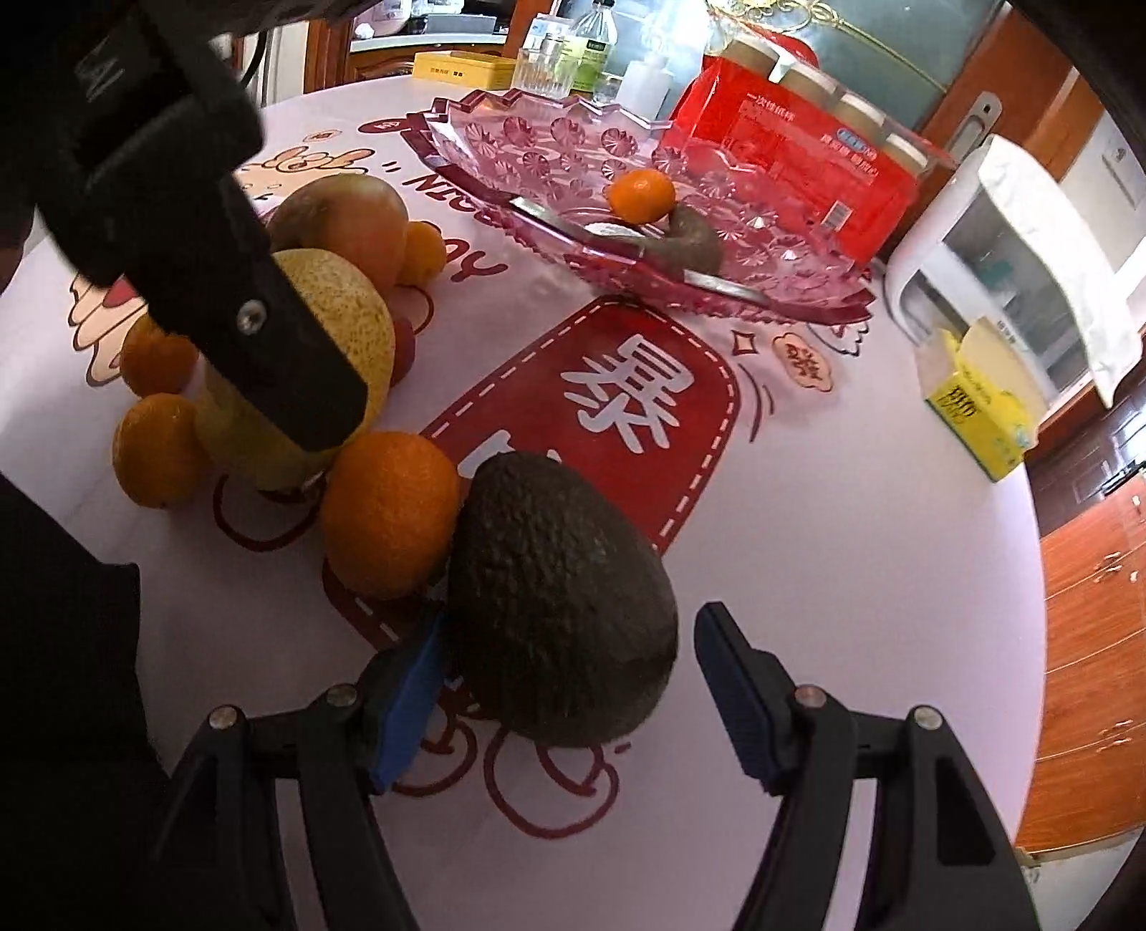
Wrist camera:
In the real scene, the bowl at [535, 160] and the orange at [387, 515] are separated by 0.277 metres, point to point.
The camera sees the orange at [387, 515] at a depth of 0.094 metres.
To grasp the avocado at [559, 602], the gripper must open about 0.053 metres.
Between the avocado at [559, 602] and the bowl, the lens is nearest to the avocado.
